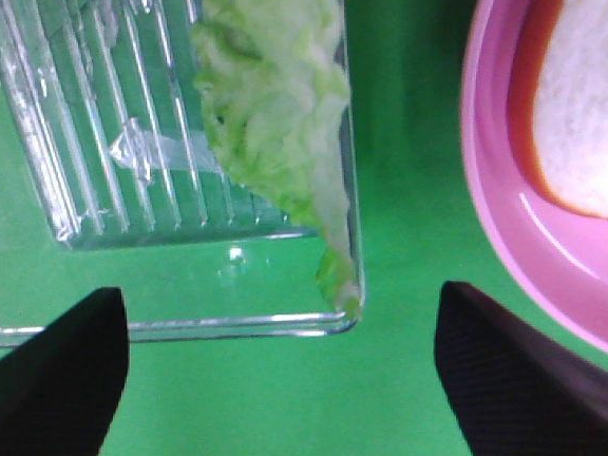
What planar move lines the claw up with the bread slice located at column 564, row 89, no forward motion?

Right: 82 mm, then up: 45 mm

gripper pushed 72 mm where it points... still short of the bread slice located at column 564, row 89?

No

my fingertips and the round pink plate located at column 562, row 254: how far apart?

About 113 mm

